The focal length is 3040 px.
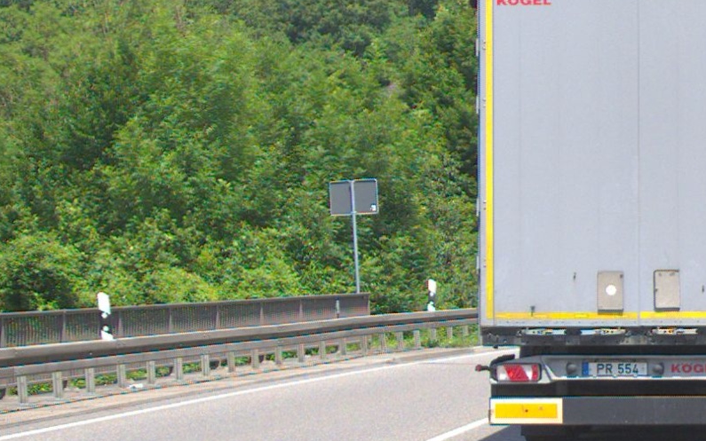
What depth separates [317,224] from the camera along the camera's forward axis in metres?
57.1

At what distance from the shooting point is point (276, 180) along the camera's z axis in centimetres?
5678

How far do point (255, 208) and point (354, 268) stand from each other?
2984mm

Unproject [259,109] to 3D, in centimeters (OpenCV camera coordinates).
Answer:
(-173, -205, 5685)

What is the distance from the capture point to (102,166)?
189 feet

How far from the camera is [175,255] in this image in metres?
51.4

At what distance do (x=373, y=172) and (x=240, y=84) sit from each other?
4.40 metres

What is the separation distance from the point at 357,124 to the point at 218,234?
585 centimetres

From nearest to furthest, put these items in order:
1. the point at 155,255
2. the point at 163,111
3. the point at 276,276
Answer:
the point at 155,255
the point at 276,276
the point at 163,111

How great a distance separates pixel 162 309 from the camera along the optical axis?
4140 centimetres

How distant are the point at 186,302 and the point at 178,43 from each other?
75.5 ft

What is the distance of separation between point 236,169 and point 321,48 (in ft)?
20.1

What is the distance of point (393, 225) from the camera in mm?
59880

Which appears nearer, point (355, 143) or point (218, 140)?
point (218, 140)

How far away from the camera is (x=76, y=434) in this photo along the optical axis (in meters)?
28.1

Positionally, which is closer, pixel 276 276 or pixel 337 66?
pixel 276 276

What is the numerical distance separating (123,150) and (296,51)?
4.13 meters

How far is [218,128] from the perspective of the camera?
184ft

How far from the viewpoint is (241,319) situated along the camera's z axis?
45172mm

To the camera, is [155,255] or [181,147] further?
[181,147]

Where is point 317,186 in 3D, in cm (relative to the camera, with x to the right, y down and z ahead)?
(-70, -66, 6003)

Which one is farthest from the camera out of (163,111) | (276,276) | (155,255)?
(163,111)

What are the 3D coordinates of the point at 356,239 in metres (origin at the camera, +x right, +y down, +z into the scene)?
(0.07, 0.36, 57.97)
